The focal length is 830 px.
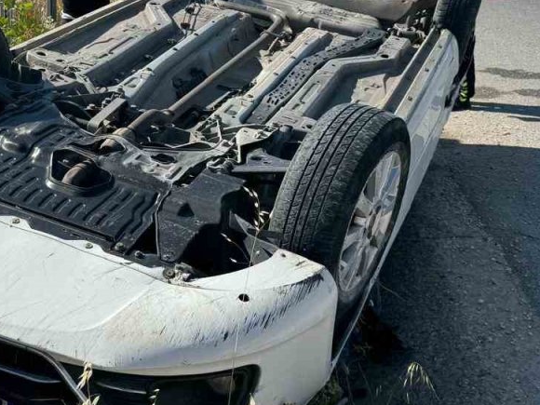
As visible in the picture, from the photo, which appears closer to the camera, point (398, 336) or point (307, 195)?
point (307, 195)

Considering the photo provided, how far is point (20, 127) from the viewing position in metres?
3.25

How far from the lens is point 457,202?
4.86 meters

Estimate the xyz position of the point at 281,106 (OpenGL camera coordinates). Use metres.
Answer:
(0.05, 0.45, -3.94)

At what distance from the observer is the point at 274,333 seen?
230 cm

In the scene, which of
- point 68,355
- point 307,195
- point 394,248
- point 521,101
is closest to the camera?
point 68,355

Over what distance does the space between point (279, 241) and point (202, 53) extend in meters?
2.22

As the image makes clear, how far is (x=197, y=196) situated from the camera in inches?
109

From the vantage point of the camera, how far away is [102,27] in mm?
4743

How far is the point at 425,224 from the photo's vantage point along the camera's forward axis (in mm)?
4518

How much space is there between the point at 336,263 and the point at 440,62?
2.12m

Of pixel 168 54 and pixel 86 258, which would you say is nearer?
pixel 86 258

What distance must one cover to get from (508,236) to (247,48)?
67.1 inches

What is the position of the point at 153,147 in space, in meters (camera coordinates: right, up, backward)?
(-0.49, 0.23, -3.45)

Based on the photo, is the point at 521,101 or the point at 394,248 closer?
the point at 394,248

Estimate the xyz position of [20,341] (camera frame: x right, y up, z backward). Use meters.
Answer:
(-0.67, -0.37, -2.16)

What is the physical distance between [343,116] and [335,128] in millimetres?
94

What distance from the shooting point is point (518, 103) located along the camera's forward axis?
6989 mm

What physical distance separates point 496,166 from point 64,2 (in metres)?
3.15

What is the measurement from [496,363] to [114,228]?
1592 millimetres

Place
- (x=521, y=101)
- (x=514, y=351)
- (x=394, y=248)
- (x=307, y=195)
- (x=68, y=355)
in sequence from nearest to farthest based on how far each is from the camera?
(x=68, y=355) < (x=307, y=195) < (x=514, y=351) < (x=394, y=248) < (x=521, y=101)

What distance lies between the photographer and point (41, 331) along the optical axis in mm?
2160

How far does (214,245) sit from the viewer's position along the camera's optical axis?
2.72 meters
